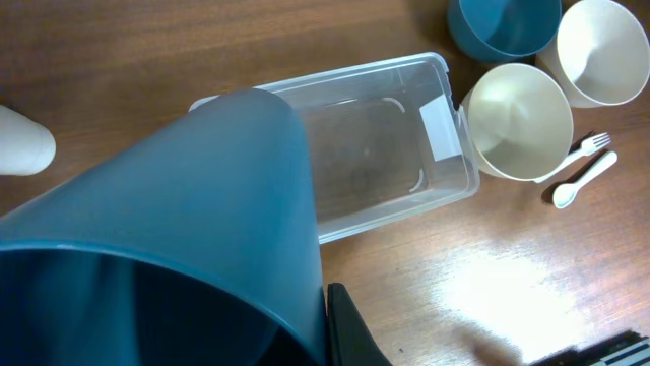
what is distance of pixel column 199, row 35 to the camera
45.8 centimetres.
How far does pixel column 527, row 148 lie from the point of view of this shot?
51.2 centimetres.
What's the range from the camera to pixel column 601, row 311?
53.3 centimetres.
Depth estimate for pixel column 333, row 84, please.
40.8 centimetres.
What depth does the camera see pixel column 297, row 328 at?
6.2 centimetres.
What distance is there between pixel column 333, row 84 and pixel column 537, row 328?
48.6 centimetres.
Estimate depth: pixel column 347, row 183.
47.6 centimetres.
